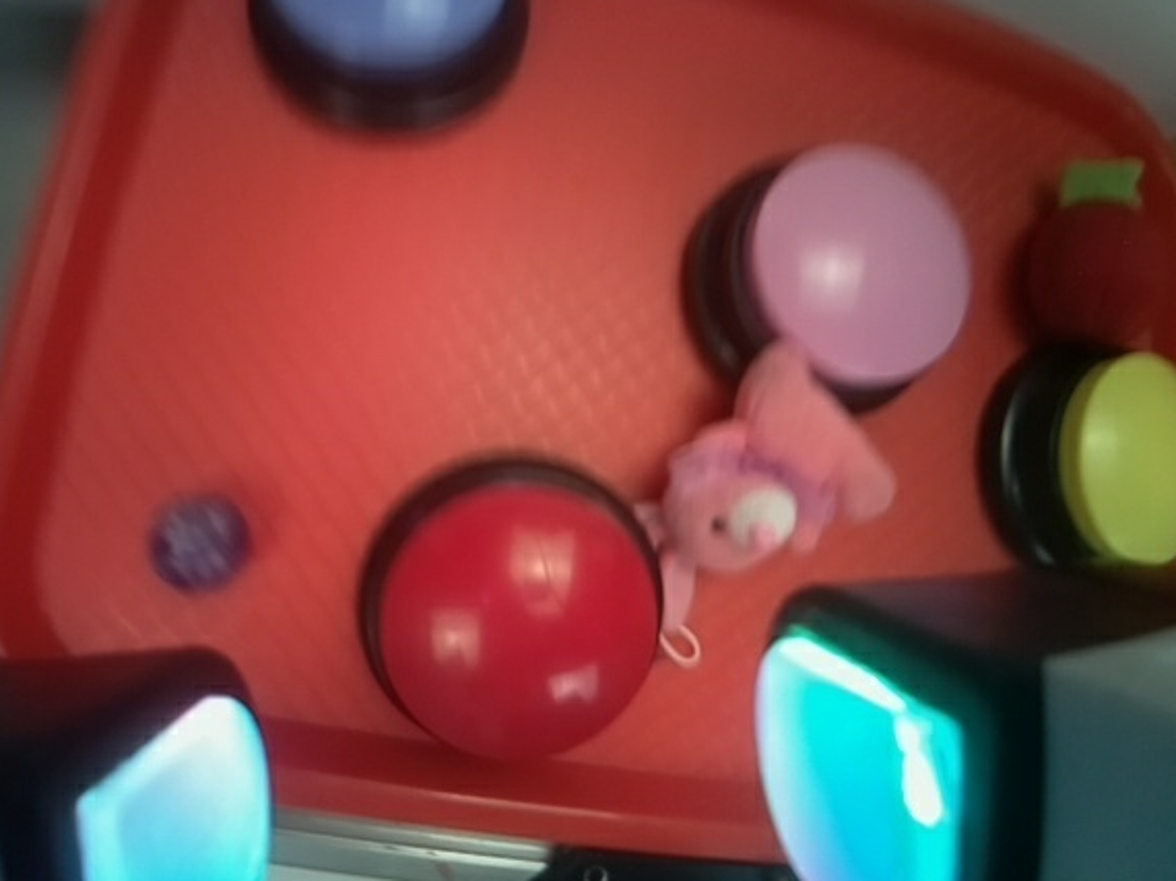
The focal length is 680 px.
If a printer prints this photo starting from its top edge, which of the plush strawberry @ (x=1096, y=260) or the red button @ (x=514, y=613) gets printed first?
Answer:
The plush strawberry
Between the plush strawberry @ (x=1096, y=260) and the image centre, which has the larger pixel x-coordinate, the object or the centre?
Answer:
The object
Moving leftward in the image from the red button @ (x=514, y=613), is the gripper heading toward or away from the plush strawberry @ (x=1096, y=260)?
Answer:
Away from
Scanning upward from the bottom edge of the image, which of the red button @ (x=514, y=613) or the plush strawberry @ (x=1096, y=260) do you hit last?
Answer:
The plush strawberry
